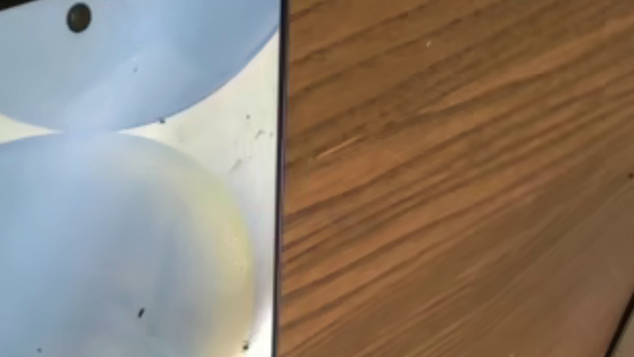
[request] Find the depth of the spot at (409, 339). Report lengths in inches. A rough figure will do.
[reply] 8 in
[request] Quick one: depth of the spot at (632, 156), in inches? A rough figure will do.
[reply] 11 in
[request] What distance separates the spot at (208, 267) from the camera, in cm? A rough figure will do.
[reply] 11 cm
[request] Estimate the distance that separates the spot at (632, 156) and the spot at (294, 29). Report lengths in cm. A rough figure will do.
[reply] 21 cm
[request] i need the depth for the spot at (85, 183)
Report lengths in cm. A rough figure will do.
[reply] 9 cm
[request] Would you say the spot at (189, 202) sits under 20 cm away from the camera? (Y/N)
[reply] Y
